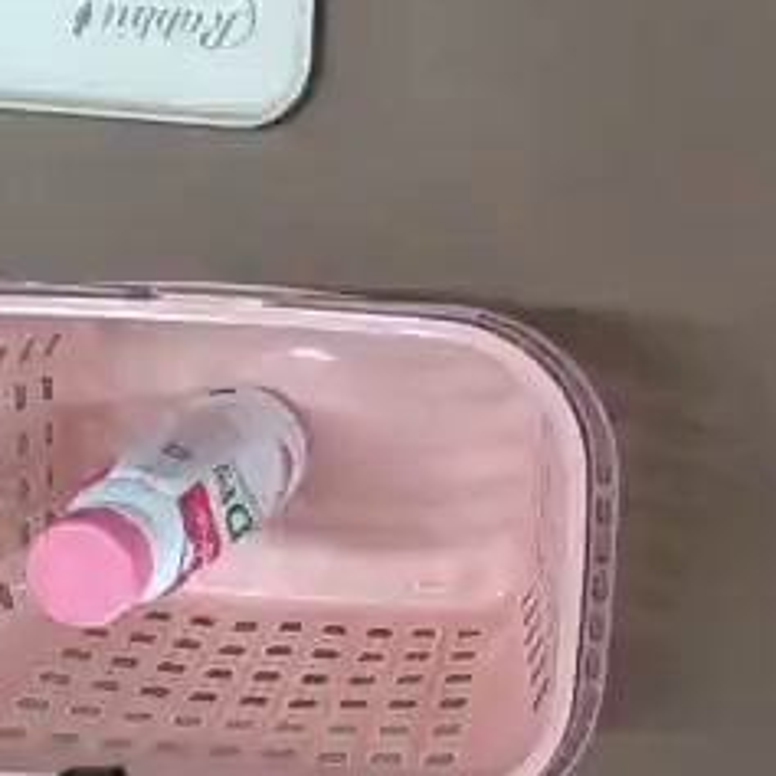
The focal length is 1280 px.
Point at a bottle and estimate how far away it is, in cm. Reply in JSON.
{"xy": [194, 489], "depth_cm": 48.5}
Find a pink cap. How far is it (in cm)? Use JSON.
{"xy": [93, 564], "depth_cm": 43.2}
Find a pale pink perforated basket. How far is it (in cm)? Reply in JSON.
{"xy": [391, 656], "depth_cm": 60.4}
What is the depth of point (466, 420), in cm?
63.1
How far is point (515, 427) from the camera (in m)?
0.631
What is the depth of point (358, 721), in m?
0.544
